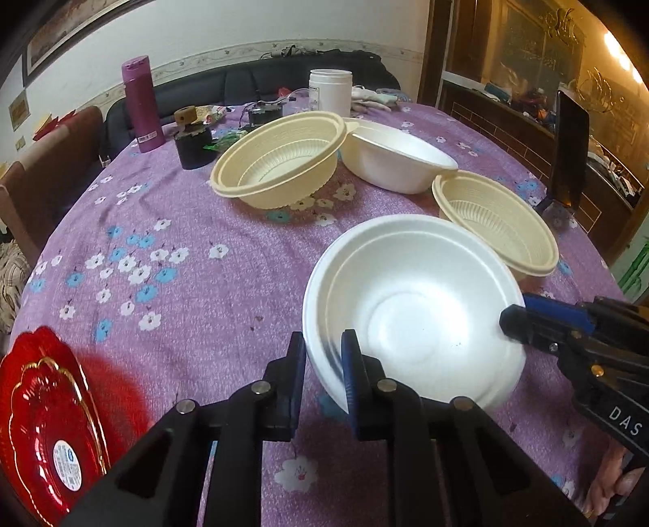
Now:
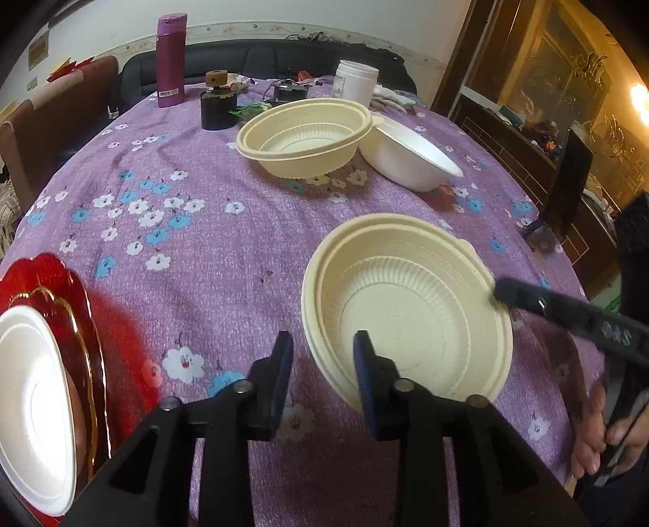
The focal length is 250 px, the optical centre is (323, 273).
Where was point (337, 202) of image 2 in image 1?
[325, 225]
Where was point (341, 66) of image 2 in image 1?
[312, 76]
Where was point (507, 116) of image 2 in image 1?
[494, 93]
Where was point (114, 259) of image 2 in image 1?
[110, 322]
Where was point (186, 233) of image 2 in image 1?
[173, 286]
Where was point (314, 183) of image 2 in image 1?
[299, 208]
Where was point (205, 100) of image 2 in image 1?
[179, 140]
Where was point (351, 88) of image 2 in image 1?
[326, 97]
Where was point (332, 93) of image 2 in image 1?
[309, 106]
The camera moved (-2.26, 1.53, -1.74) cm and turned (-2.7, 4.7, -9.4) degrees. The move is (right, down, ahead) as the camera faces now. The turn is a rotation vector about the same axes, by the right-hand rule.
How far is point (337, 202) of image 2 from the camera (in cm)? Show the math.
In image 1: (325, 225)
Lens distortion: small
Without the rotation = (325, 225) rotated by (2.7, -4.7, 9.4) degrees = (313, 212)
Disparity in x = 313 − 337 = -24 px
Pixels from centre = 313 − 323 = -10 px
Depth = (focal length × move right − pixels from centre × move ahead) ÷ disparity = (250 × (-2.26) − (-10) × (-1.74)) ÷ (-24) = (-565 − 17.4) ÷ (-24) = -582.4 ÷ (-24) = 24.3 cm
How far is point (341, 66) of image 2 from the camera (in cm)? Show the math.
In image 1: (312, 76)
Lens distortion: too large to triangulate
Depth by eye ≈ 36.6 cm
